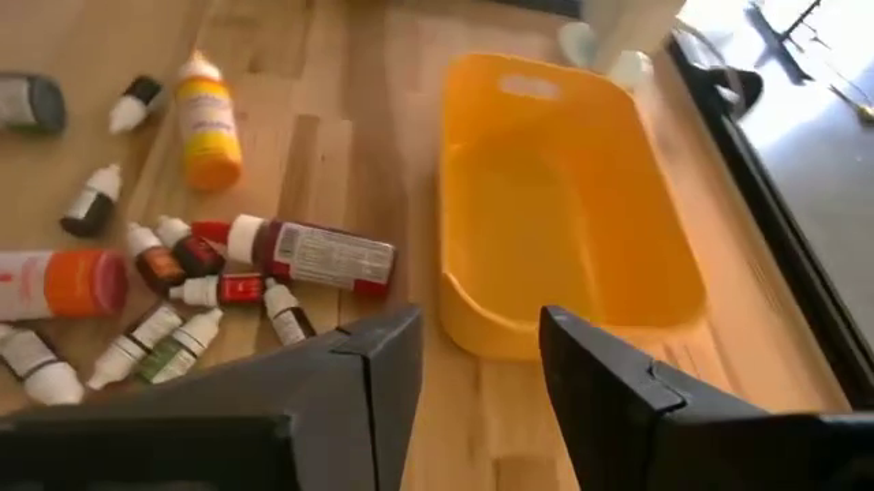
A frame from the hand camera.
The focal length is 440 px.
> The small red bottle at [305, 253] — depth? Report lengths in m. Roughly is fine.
0.25 m.
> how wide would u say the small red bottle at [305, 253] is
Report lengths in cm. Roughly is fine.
3 cm.
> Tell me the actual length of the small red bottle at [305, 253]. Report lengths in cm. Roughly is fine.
12 cm.
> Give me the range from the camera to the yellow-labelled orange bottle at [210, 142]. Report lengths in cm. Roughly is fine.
27 cm.
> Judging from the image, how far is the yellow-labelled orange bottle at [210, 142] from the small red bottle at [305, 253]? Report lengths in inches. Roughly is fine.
4 in.
